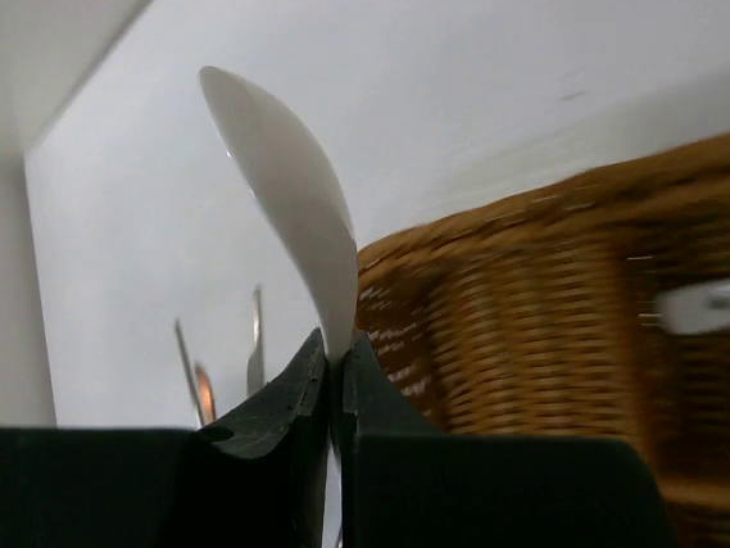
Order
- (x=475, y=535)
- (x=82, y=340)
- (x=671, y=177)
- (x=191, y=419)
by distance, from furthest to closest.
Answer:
(x=82, y=340), (x=191, y=419), (x=671, y=177), (x=475, y=535)

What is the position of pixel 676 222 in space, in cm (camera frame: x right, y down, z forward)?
(12.1, -2.0, 19.5)

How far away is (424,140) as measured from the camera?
0.281 m

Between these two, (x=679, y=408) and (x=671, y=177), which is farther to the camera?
(x=679, y=408)

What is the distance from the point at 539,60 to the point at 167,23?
14.55 inches

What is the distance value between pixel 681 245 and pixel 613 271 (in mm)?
45

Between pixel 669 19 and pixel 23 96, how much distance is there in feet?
2.220

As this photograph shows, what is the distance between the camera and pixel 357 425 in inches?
3.08

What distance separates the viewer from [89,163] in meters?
0.600

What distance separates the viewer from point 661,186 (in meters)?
0.153

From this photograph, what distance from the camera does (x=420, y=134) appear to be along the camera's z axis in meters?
0.283

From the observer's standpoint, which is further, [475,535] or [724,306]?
[724,306]

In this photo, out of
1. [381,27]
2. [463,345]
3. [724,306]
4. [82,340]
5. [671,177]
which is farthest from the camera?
[82,340]

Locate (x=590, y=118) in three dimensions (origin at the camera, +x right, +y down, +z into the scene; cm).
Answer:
(10.0, -6.9, 22.2)

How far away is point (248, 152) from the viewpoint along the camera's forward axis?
112 millimetres

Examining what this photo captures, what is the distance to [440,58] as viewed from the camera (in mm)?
271

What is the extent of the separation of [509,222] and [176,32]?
39.9 cm

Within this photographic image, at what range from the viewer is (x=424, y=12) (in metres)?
0.276

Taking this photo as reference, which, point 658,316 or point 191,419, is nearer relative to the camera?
point 658,316

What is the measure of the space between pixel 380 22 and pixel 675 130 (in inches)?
6.90

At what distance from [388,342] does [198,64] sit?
0.315 meters

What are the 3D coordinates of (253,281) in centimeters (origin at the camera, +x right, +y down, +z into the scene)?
(-8.7, 0.6, 39.4)

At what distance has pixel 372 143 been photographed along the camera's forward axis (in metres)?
0.306
